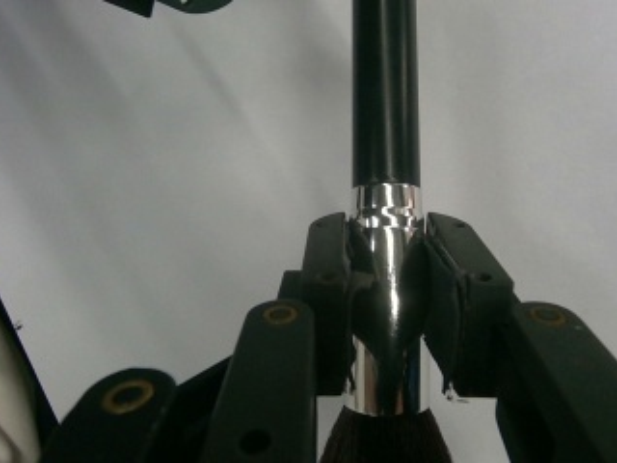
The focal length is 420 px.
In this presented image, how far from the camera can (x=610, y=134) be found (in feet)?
0.500

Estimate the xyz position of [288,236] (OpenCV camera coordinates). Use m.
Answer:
(-0.008, 0.002, 0.168)

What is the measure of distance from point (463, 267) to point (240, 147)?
0.120 meters

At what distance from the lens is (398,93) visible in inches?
3.66

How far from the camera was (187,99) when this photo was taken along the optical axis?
0.181m

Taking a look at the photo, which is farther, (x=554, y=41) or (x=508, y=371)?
(x=554, y=41)

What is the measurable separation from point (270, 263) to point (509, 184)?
9.9 centimetres

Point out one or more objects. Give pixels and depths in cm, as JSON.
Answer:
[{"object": "silver ferrule", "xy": [384, 207], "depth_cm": 9.2}, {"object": "black handle", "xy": [384, 95], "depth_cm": 9.3}]

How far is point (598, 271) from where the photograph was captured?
0.148 m

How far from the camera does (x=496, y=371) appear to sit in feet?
0.240

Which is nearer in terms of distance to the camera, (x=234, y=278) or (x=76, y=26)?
(x=234, y=278)

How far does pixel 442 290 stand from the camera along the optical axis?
8.2 cm

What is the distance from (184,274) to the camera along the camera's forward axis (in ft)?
0.568

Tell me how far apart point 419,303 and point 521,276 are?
85 mm

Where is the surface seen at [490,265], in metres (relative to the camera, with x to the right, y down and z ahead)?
(0.035, 0.007, 0.078)

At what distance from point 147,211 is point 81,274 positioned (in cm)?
3.7

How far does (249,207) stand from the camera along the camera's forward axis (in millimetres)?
172

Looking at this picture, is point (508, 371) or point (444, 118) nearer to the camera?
point (508, 371)
